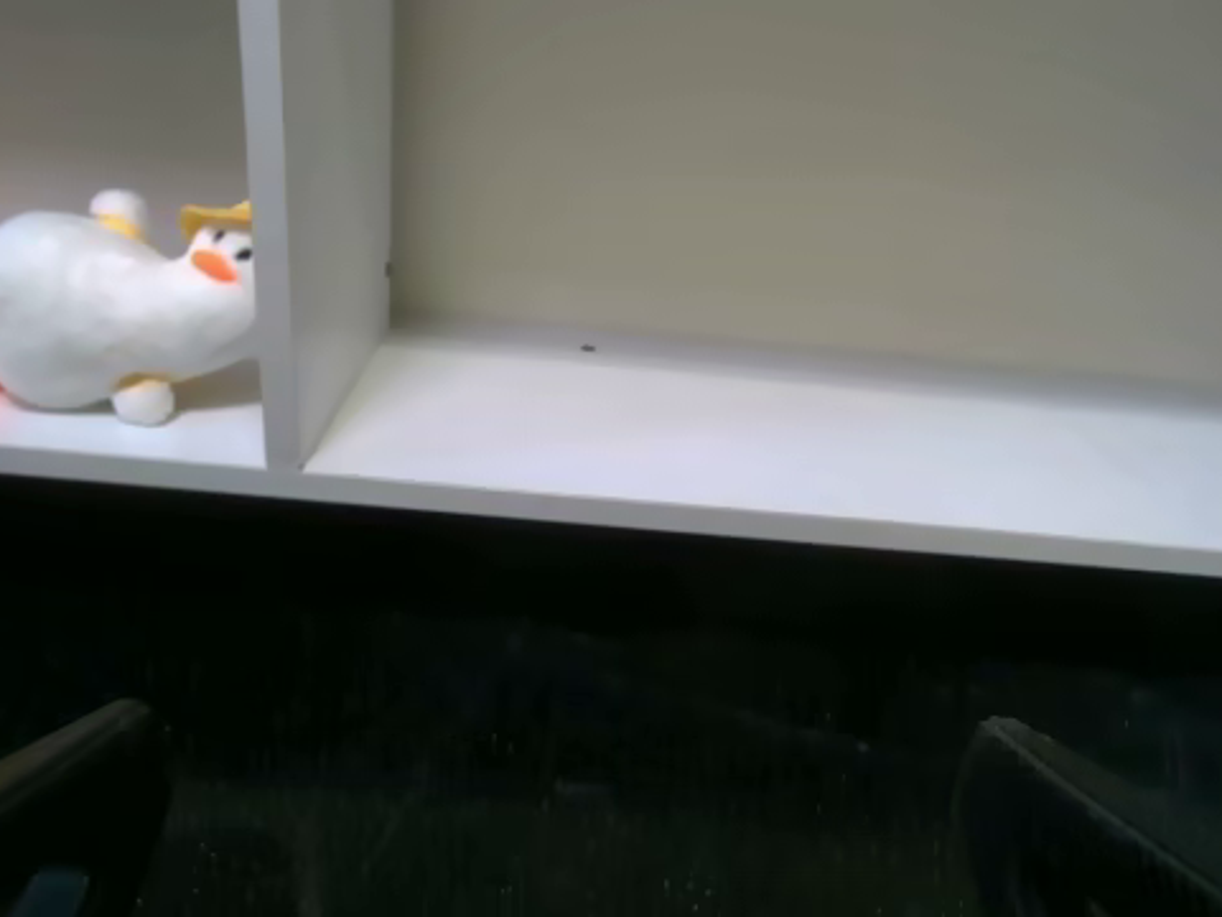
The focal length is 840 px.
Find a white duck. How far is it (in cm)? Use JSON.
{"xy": [98, 304], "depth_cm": 30.0}
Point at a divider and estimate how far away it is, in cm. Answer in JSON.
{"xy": [316, 230], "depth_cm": 29.5}
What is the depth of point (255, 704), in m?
0.326
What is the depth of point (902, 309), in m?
0.479
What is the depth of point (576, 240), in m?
0.462
